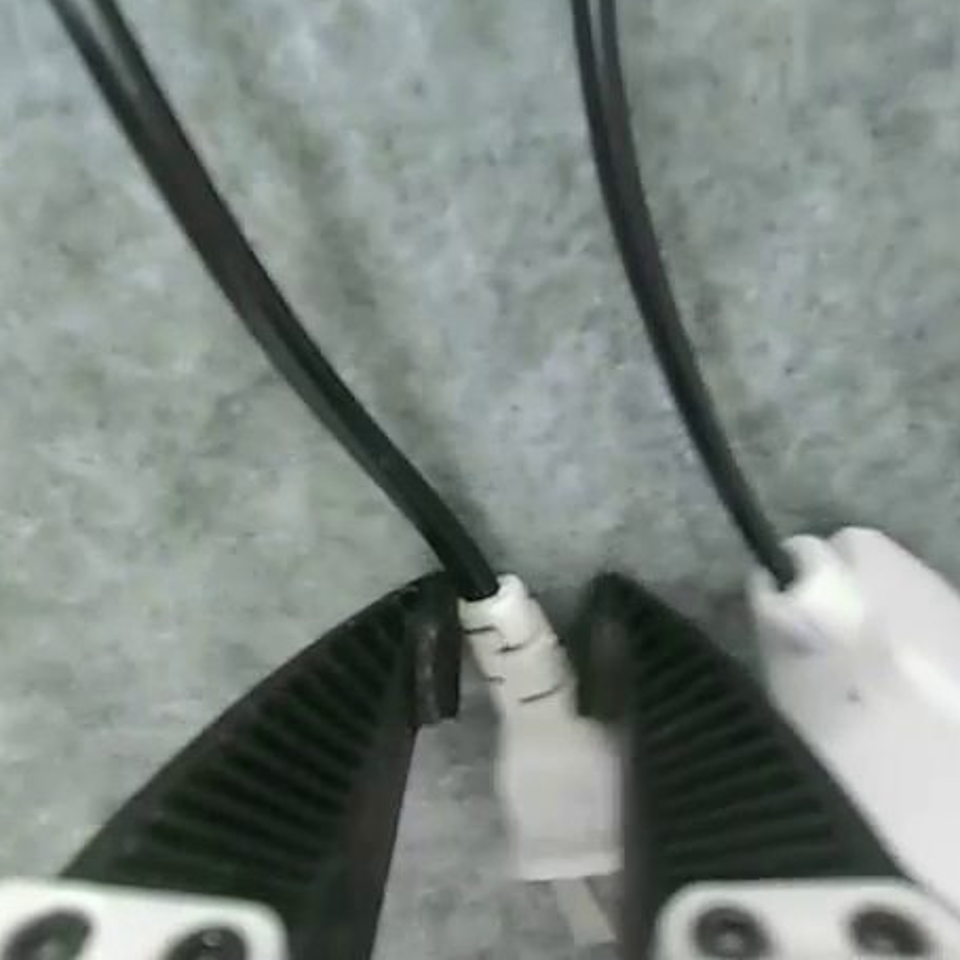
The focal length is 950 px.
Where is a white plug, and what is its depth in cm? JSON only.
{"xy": [558, 785], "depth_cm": 11.5}
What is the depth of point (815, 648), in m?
0.102
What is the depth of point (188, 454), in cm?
10.6
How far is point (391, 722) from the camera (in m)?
0.099
